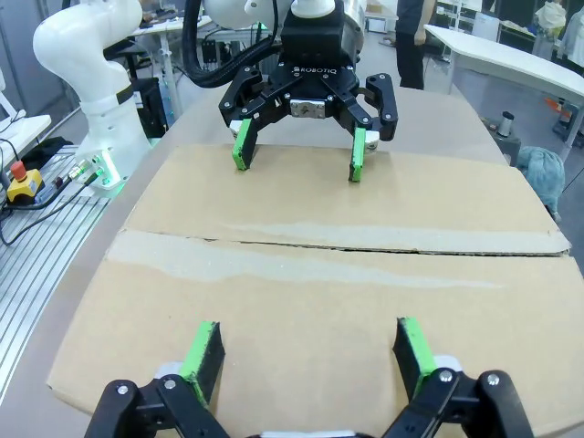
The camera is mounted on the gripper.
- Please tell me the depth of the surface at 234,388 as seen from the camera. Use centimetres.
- Around 13.1 centimetres.
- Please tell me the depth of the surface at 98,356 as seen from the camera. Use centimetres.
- Around 13.7 centimetres.
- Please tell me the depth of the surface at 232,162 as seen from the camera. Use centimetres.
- Around 27.9 centimetres.
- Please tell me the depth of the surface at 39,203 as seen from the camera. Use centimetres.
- Around 59.2 centimetres.
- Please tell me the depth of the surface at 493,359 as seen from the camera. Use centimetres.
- Around 13.3 centimetres.
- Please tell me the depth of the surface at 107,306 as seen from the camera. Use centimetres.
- Around 16.0 centimetres.
